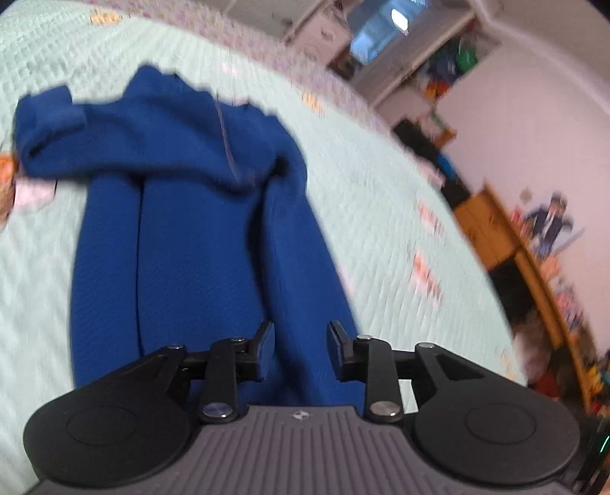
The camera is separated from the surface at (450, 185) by 1403mm.
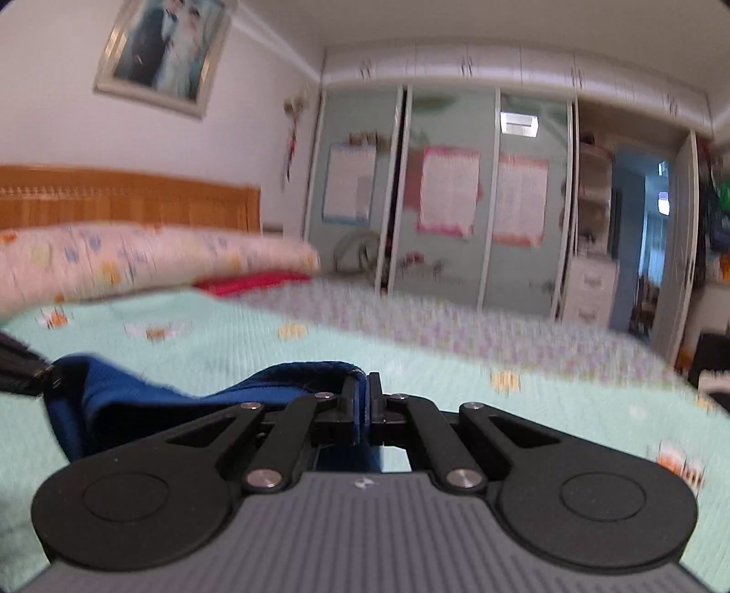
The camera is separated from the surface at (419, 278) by 2520mm.
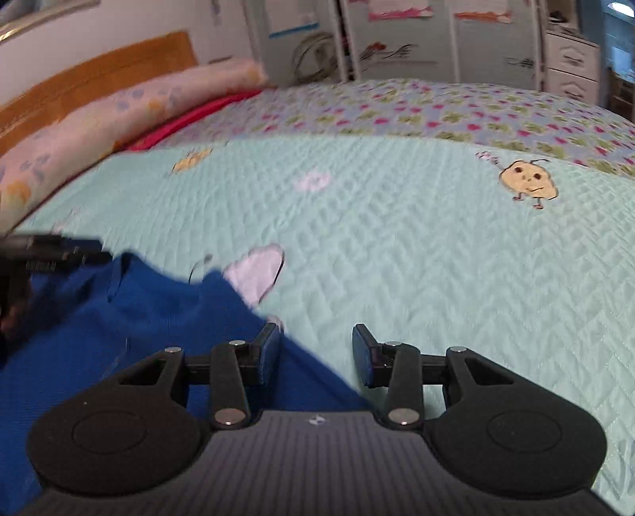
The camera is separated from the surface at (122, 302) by 202mm.
